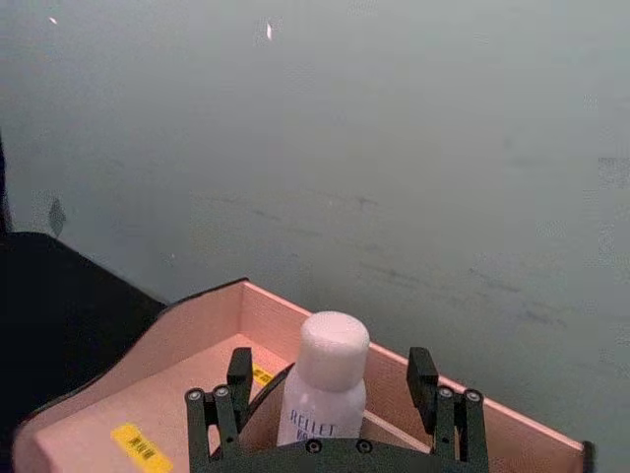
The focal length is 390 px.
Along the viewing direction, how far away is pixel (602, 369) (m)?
0.278 meters
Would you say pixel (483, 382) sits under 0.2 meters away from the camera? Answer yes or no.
No
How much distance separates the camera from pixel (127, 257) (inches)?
24.1 inches
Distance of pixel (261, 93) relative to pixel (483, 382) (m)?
0.345 meters
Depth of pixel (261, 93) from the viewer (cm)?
39.9 centimeters
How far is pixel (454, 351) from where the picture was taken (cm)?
33.8 centimeters
